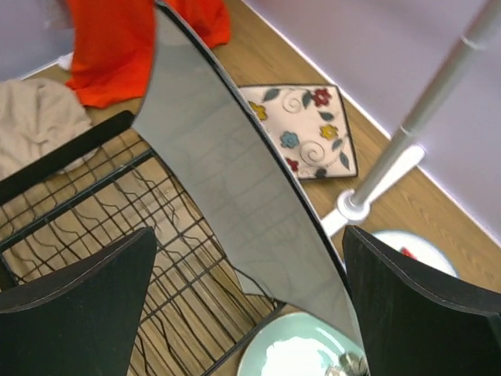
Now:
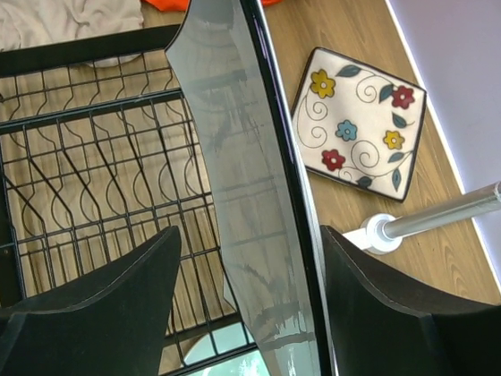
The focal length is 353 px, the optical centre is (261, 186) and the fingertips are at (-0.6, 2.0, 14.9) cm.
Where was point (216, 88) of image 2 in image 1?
[188, 132]
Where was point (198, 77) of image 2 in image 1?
[170, 130]
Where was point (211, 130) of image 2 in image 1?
[192, 169]
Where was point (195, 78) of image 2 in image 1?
[168, 132]
